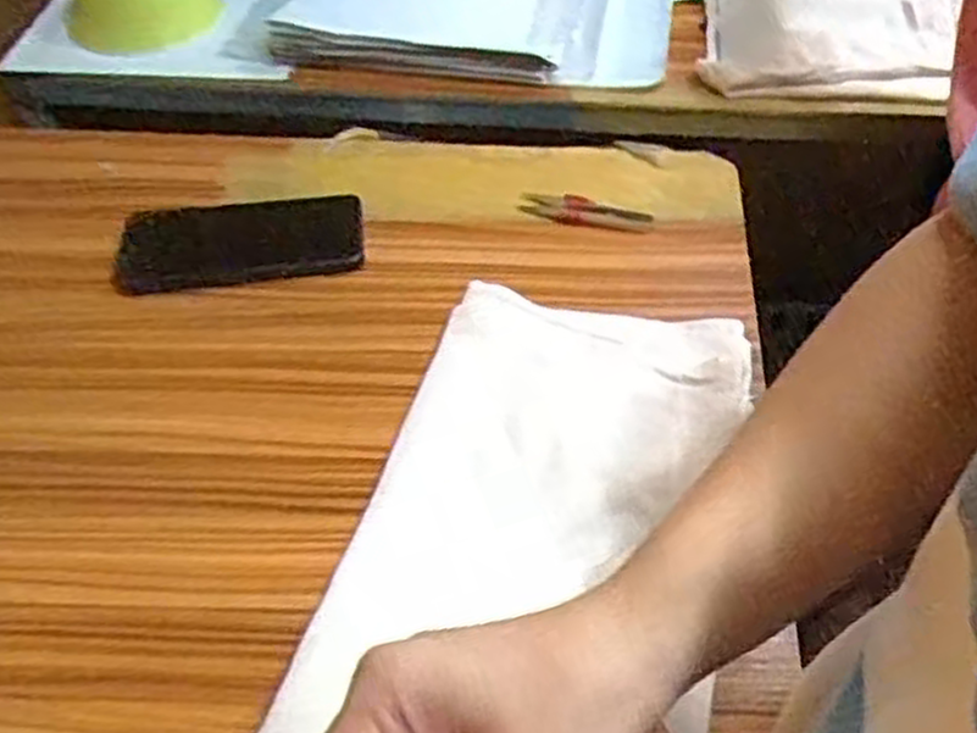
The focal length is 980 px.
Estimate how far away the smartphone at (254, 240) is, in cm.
70.4
